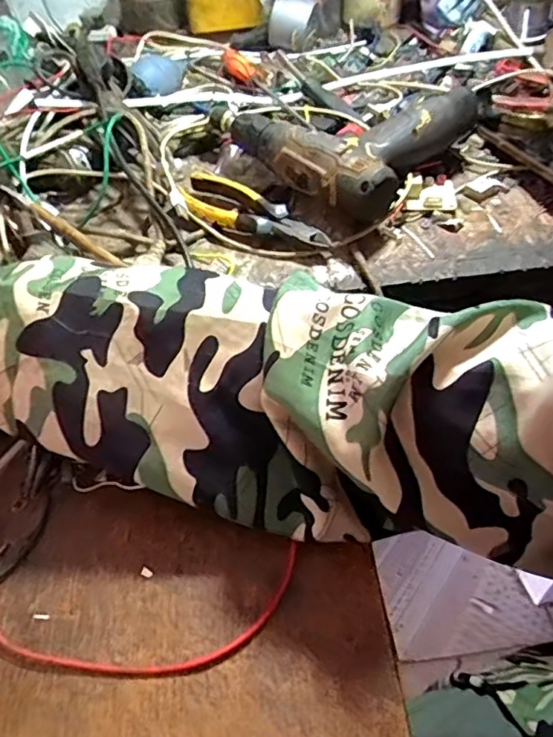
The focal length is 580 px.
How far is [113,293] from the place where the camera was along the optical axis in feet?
1.149

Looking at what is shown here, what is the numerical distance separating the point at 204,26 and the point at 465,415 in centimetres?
72.5

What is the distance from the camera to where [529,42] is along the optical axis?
729 millimetres

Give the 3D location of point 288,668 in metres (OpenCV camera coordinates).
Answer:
(0.006, 0.168, 0.324)

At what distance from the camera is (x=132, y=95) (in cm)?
62.3

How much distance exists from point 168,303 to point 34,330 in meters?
0.079

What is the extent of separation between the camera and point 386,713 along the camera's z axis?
30.8 centimetres

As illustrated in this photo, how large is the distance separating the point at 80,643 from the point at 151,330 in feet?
0.604

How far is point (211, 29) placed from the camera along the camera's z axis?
0.794m

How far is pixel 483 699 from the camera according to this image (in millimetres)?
586

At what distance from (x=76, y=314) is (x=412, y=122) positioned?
36.0 cm

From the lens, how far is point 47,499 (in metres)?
0.392

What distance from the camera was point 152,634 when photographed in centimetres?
33.6

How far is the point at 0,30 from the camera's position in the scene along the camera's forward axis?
689 mm

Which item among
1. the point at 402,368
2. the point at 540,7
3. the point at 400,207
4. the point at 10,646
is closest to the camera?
the point at 402,368

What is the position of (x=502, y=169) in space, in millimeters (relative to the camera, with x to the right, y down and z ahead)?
(225, -198, 577)

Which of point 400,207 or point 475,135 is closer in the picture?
point 400,207

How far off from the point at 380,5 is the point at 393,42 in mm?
74

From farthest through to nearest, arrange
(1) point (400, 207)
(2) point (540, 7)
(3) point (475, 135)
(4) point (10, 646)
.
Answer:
(2) point (540, 7)
(3) point (475, 135)
(1) point (400, 207)
(4) point (10, 646)

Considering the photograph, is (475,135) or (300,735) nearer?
(300,735)

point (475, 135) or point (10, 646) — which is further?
point (475, 135)

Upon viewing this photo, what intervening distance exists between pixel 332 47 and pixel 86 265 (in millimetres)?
568

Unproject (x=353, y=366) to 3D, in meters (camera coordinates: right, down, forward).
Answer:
(0.041, -0.001, 0.312)
